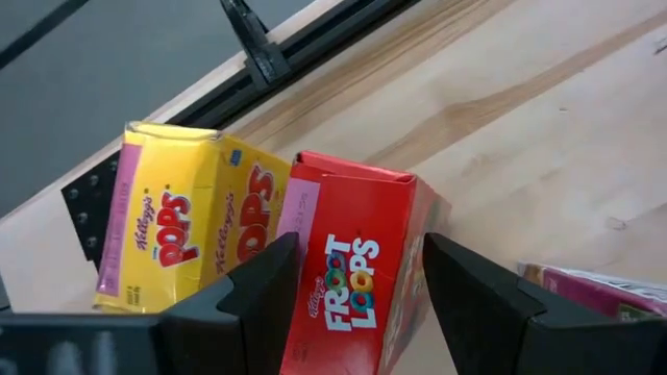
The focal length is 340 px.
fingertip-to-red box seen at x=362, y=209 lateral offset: Left 2 mm
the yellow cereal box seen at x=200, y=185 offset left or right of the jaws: Left 57 mm
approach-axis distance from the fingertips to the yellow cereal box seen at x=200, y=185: 13 mm
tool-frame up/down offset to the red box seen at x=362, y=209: Up 16 mm
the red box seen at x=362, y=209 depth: 100 mm
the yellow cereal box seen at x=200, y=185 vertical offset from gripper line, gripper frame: Up 17 mm
